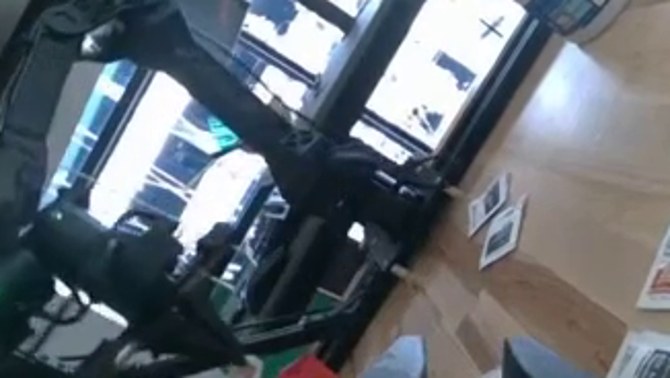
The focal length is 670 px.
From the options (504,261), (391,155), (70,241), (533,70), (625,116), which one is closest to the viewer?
(625,116)

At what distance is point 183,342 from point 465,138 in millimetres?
366

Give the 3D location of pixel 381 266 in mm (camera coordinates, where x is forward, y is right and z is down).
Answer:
(738, 53, 86)

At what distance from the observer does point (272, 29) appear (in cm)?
319.4

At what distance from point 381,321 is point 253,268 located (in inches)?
18.91

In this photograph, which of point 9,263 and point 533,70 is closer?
point 9,263

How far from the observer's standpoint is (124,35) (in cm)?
72.7

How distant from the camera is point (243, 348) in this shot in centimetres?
60.4

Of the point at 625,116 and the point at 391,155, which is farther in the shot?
the point at 391,155

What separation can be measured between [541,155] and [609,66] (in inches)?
3.51

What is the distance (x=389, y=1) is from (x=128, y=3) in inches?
20.51

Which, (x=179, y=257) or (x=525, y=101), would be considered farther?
(x=525, y=101)

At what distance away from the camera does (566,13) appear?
1.913ft

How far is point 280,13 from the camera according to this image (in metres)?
3.19

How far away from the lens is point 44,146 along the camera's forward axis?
0.60 m

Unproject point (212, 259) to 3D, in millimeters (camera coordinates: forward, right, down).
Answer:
(609, -107, 64)

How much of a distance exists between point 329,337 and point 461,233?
233mm

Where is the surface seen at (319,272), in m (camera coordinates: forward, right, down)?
(0.989, -0.020, 0.124)

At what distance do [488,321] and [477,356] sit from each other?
30 mm

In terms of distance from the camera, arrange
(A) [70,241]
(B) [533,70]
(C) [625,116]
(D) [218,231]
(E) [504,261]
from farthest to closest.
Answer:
(B) [533,70]
(D) [218,231]
(A) [70,241]
(E) [504,261]
(C) [625,116]

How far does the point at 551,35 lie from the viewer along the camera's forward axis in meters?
0.71

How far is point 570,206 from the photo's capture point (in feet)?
1.53

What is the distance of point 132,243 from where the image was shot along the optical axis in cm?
56.3
